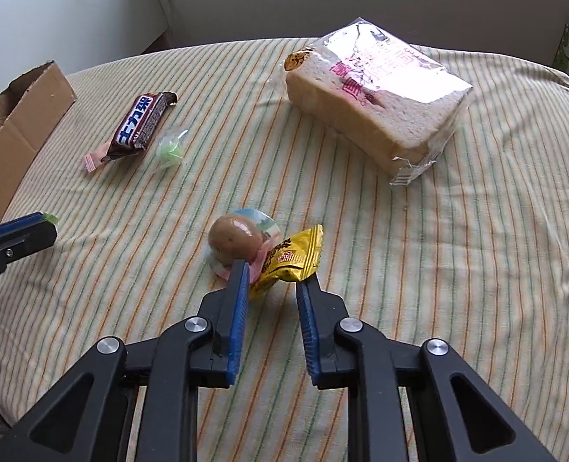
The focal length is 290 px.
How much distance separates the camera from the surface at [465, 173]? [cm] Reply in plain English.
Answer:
The camera is separated from the surface at [465, 173] by 15.2 cm.
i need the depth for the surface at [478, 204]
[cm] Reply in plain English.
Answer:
The surface at [478, 204] is at a depth of 14.1 cm.
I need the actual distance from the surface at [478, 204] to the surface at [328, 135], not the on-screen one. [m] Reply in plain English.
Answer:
Measured in 3D, the distance from the surface at [478, 204] to the surface at [328, 135] is 0.105 m.
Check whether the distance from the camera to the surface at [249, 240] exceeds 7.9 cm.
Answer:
yes
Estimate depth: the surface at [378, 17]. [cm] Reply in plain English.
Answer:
The range from the camera to the surface at [378, 17] is 49.3 cm.
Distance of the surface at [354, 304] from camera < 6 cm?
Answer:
no
